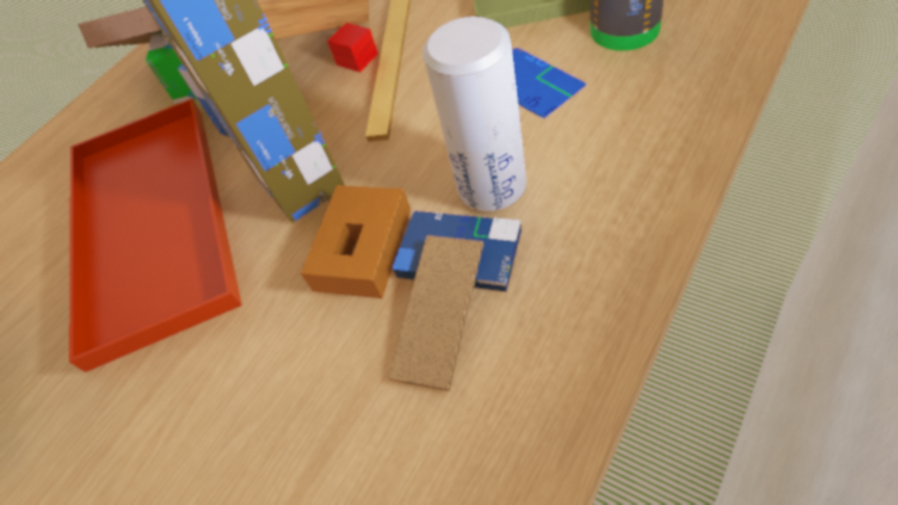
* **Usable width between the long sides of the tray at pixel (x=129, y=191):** 114 millimetres
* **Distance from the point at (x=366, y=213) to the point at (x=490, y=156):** 102 millimetres
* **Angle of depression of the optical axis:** 53 deg
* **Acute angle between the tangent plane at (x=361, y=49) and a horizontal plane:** 89 deg
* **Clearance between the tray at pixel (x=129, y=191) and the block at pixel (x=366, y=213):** 54 millimetres
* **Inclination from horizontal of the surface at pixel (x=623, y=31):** 89 deg
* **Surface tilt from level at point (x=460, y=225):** 0 deg
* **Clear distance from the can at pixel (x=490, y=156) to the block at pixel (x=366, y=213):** 38 millimetres
